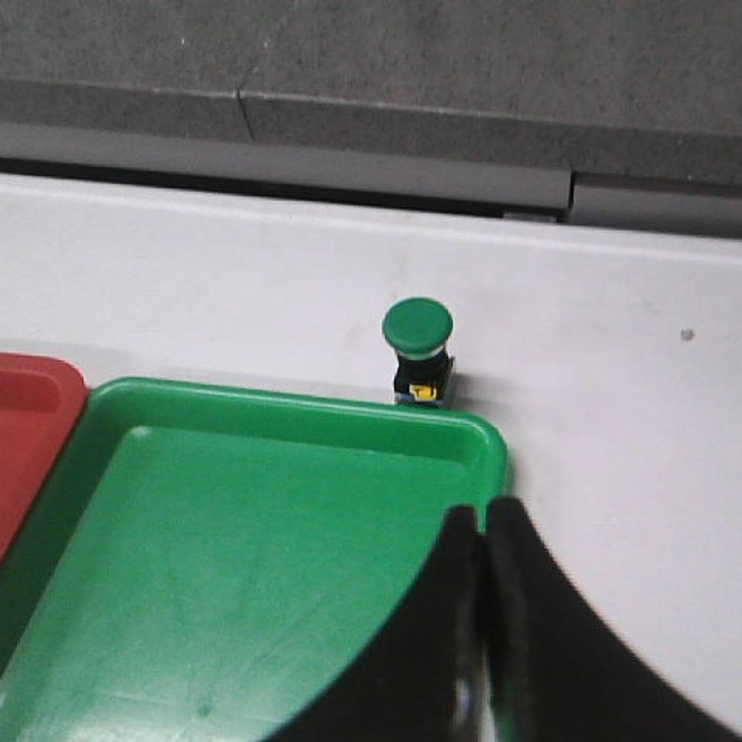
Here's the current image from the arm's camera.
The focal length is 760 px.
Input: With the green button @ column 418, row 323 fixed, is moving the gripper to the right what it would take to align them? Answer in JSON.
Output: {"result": false}
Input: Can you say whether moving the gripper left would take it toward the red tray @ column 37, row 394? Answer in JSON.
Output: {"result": true}
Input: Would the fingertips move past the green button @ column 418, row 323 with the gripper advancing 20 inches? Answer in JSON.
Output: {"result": true}
